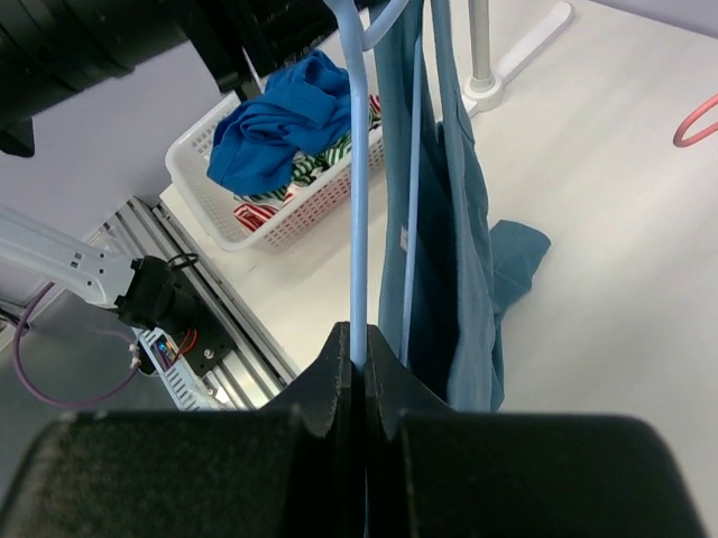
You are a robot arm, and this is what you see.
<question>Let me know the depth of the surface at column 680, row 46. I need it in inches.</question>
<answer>Close to 23.4 inches.</answer>
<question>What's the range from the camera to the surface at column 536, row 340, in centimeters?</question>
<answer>The camera is 50.1 centimeters from the surface at column 536, row 340.</answer>
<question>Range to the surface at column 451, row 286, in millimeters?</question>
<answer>Its depth is about 248 millimeters.</answer>
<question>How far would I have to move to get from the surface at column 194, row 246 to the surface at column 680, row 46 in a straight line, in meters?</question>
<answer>Estimated: 0.773 meters.</answer>
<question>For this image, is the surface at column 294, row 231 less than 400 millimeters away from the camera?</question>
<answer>no</answer>
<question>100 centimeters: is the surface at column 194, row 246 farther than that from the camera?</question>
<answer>no</answer>
